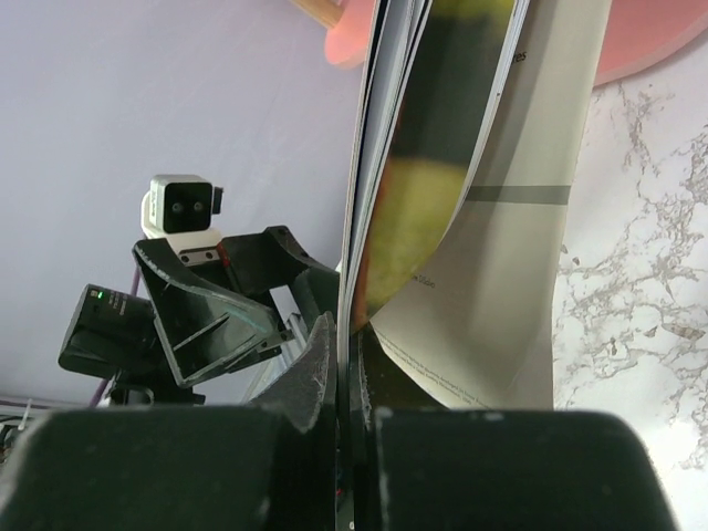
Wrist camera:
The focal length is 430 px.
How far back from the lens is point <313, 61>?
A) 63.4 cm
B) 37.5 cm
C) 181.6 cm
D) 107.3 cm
A

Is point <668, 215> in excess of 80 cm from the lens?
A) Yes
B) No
B

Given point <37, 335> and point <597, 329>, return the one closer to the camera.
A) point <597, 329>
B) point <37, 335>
A

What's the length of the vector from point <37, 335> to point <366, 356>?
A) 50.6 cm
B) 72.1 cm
B

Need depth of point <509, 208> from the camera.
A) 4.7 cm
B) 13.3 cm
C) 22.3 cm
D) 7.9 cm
B

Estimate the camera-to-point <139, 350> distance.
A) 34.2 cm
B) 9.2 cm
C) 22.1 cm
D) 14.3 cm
A

